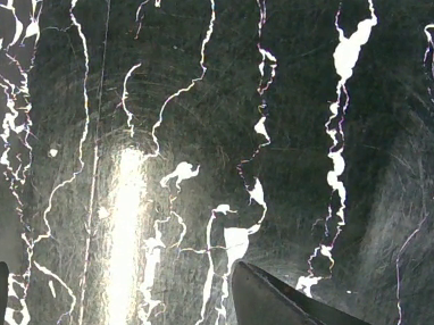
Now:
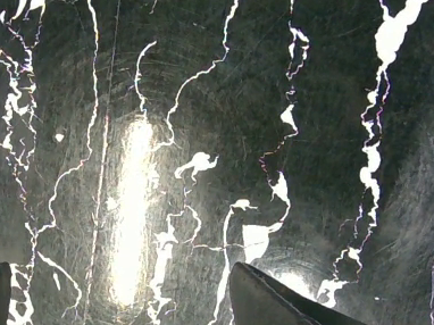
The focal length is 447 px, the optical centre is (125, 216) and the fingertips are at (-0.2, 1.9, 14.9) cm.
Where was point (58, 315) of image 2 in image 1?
[54, 321]
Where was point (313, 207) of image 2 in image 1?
[287, 209]
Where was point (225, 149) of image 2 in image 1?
[206, 159]
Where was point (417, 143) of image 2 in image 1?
[375, 148]
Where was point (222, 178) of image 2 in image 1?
[203, 186]
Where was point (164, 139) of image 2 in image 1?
[150, 151]
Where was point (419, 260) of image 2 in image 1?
[384, 254]
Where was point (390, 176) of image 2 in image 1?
[353, 178]
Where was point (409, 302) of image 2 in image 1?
[378, 294]
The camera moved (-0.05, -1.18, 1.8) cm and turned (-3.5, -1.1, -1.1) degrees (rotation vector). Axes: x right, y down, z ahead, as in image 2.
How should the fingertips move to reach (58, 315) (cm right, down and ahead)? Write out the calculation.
Same point in image 1: (54, 321)
Lens distortion: small
With the camera's turn undone = (54, 321) rotated by (3.5, 1.1, 1.1) degrees = (62, 291)
Parallax in y = 291 − 315 = -24 px
Pixels from centre = 291 − 216 = 75 px
Depth = (focal length × move down − pixels from centre × move ahead) ÷ parallax = (447 × (-1.18) − 75 × 1.8) ÷ (-24) = (-527.46 − 135) ÷ (-24) = -662.46 ÷ (-24) = 27.6 cm
Right of the camera = (x − centre x) × depth ÷ focal length = (58 − 125) × 27.6 ÷ 447 = -4.1 cm
Down from the camera = (y − centre y) × depth ÷ focal length = (315 − 216) × 27.6 ÷ 447 = 6.1 cm
Offset = (right, down, depth) − fingertips = (-4.1, 6.1, 27.6) − (-0.2, 1.9, 14.9) = (-3.9, 4.2, 12.7) cm
Would the fingertips close on that exact spot? no
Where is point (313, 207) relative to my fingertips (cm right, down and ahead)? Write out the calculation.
Same point in image 1: (287, 209)
Lens distortion: small
With the camera's turn undone = (287, 209) rotated by (3.5, 1.1, 1.1) degrees = (298, 185)
Parallax in y = 185 − 207 = -22 px
Pixels from centre = 185 − 216 = -31 px
Depth = (focal length × move down − pixels from centre × move ahead) ÷ parallax = (447 × (-1.18) − (-31) × 1.8) ÷ (-22) = (-527.46 − (-55.8)) ÷ (-22) = -471.66 ÷ (-22) = 21.4 cm
Right of the camera = (x − centre x) × depth ÷ focal length = (313 − 125) × 21.4 ÷ 447 = 9.0 cm
Down from the camera = (y − centre y) × depth ÷ focal length = (207 − 216) × 21.4 ÷ 447 = -0.4 cm
Offset = (right, down, depth) − fingertips = (9.0, -0.4, 21.4) − (-0.2, 1.9, 14.9) = (9.2, -2.3, 6.5) cm
Would the fingertips close on that exact spot? no
